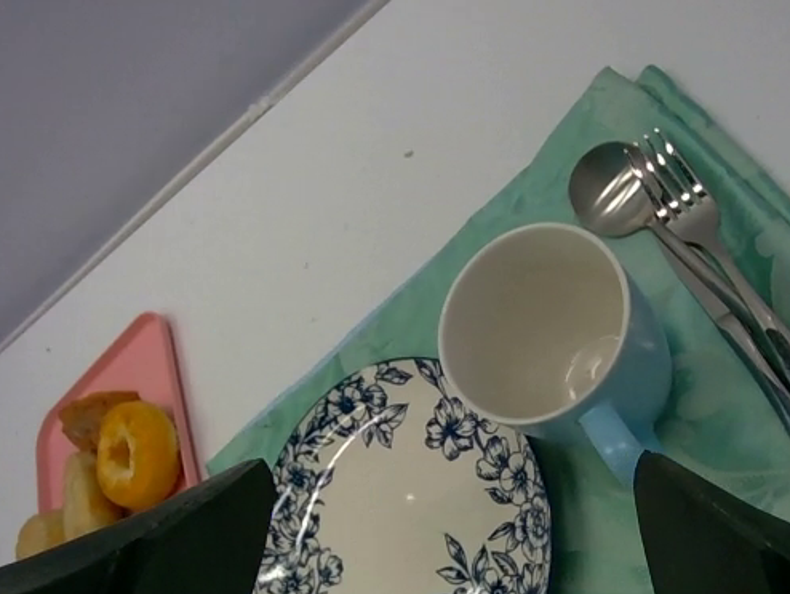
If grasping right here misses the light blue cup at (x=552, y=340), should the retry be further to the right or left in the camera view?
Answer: Right.
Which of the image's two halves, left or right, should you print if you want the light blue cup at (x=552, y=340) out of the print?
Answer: Left.
